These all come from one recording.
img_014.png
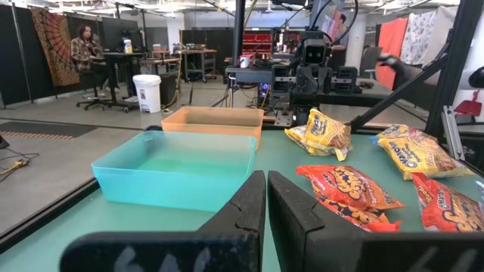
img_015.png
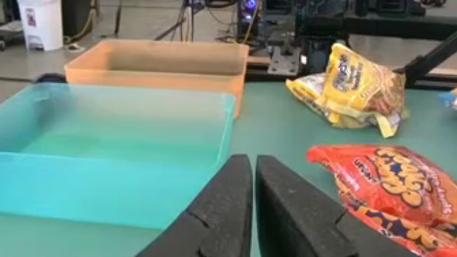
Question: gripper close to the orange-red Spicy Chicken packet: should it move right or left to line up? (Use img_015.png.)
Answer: right

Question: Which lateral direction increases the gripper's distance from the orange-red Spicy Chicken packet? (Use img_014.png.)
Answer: left

